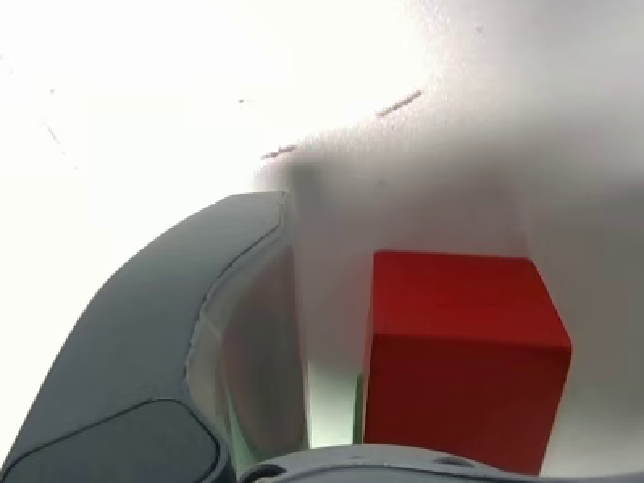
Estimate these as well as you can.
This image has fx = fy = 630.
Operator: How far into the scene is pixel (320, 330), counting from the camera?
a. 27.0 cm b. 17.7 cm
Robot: b.
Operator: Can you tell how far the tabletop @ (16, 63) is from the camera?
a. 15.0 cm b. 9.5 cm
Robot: a.
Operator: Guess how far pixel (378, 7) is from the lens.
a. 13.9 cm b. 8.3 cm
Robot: a.
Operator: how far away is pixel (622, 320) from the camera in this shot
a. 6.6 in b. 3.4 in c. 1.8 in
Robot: a.
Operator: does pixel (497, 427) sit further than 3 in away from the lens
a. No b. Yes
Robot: b.
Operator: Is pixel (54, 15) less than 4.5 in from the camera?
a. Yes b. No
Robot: b.
